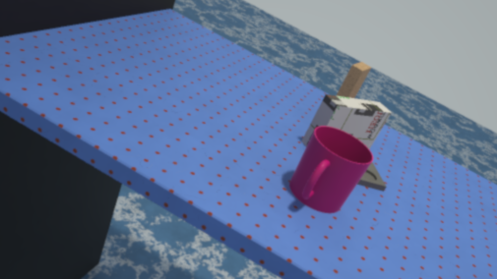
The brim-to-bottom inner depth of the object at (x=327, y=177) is 81 mm.
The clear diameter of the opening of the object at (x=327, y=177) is 84 mm.
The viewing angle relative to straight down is 63°.
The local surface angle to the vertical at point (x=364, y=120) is 0°.
